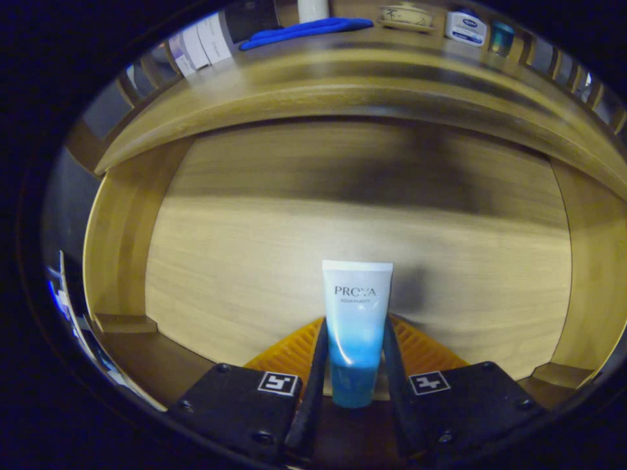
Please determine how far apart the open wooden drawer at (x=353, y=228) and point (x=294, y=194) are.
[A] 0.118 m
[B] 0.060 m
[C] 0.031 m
[B] 0.060 m
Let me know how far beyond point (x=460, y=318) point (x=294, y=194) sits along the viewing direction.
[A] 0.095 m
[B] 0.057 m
[B] 0.057 m
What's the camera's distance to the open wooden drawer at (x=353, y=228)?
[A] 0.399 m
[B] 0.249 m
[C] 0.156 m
[C] 0.156 m
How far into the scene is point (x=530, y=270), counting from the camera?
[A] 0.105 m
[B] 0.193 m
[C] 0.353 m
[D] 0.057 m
[A] 0.105 m
